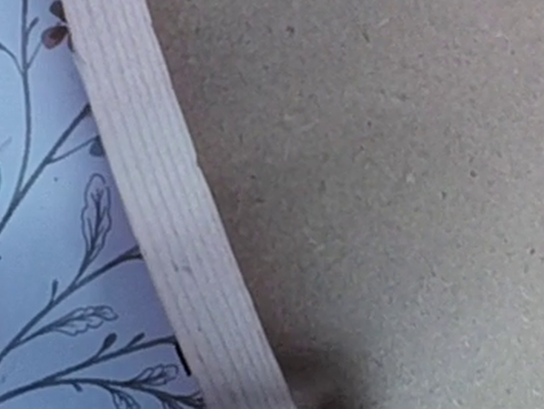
### If I'm looking through this camera, how far away is the point at (426,111)?
About 4.7 in.

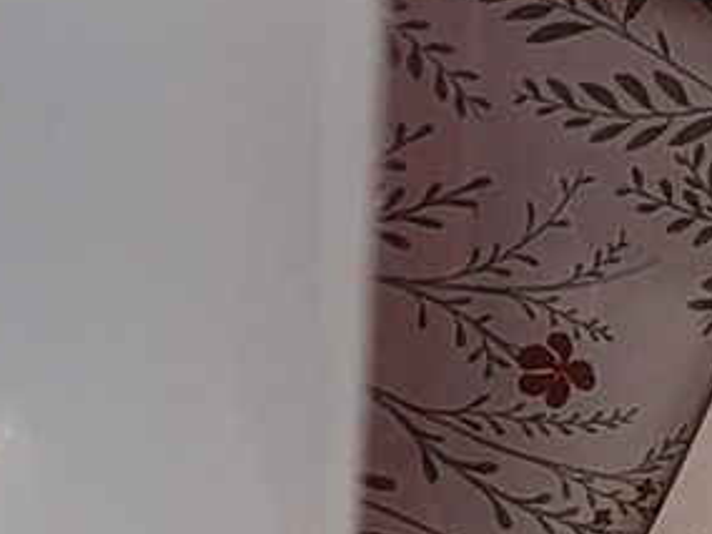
### If I'm looking through this camera, how far away is the point at (231,56)?
About 6.2 in.

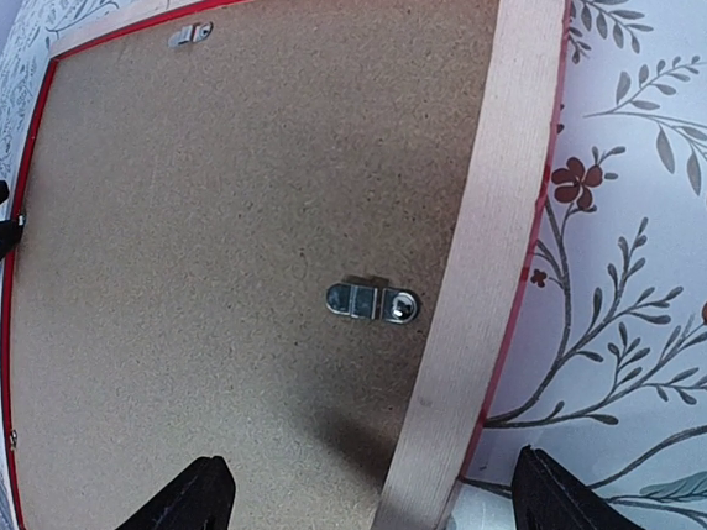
### If I'm looking through this camera, how far away is the point at (344,255)?
About 4.4 in.

